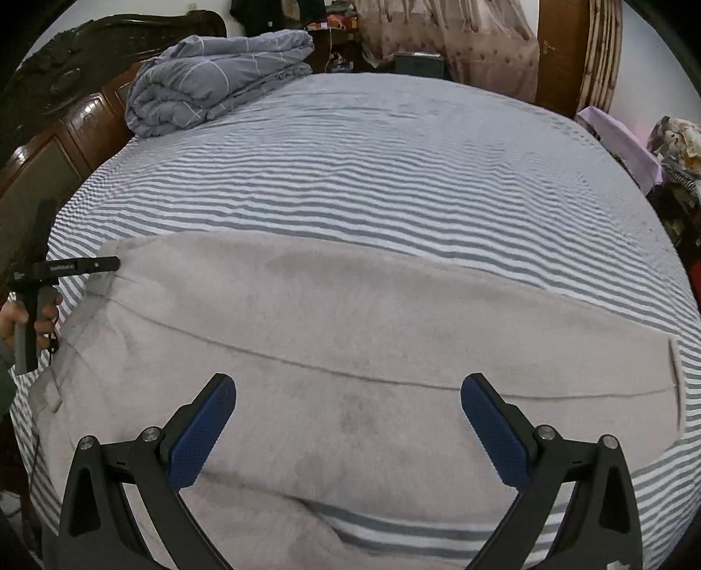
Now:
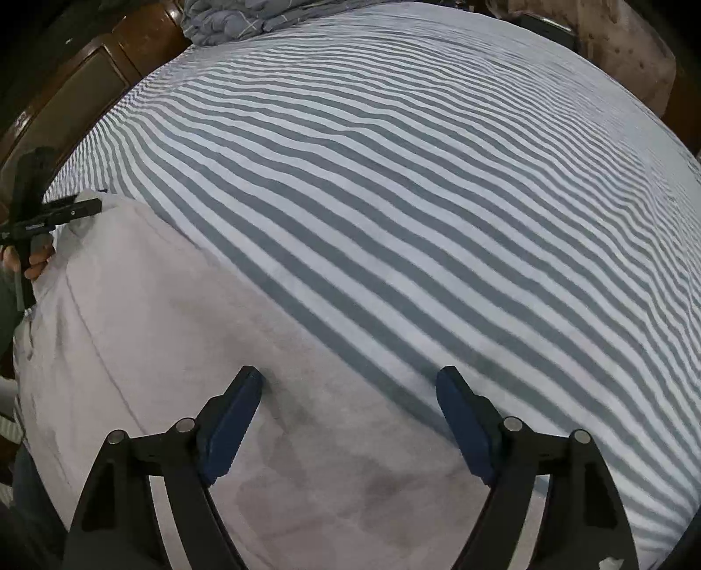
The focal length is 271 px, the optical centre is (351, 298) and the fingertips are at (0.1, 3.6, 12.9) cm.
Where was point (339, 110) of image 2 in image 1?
[321, 165]
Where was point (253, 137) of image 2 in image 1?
[263, 194]
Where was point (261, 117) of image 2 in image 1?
[267, 176]
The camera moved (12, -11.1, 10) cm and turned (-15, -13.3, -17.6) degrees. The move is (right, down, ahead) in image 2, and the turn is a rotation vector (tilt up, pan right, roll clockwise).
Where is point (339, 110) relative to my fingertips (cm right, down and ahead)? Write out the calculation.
In image 1: (321, 165)
Lens distortion: noticeable, but triangulation still works here
Corrected for the turn = (321, 165) rotated by (15, 13.3, 17.6) degrees = (447, 65)
Parallax in x = 447 - 339 = 108 px
Pixels from centre = 447 - 351 = 96 px
Depth = (focal length · move right - pixels from centre · move ahead) / parallax = (271 · 12 - 96 · 10) / 108 = (3252 - 960) / 108 = 2292 / 108 = 21.2 cm
Right of the camera ≈ -1.1 cm
Down from the camera ≈ -17.7 cm
Offset = (right, down, depth) - fingertips = (-1.1, -17.7, 21.2) - (0.1, 3.6, 12.9) = (-1.2, -21.3, 8.3) cm
Would the fingertips close on that exact spot? no
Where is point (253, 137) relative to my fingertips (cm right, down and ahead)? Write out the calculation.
In image 1: (263, 194)
Lens distortion: too large to triangulate
Depth by eye ≈ 20.4 cm
Right of the camera ≈ -8.9 cm
Down from the camera ≈ -14.7 cm
Offset = (right, down, depth) - fingertips = (-8.9, -14.7, 20.4) - (0.1, 3.6, 12.9) = (-9.0, -18.3, 7.5) cm
Would the fingertips close on that exact spot? no
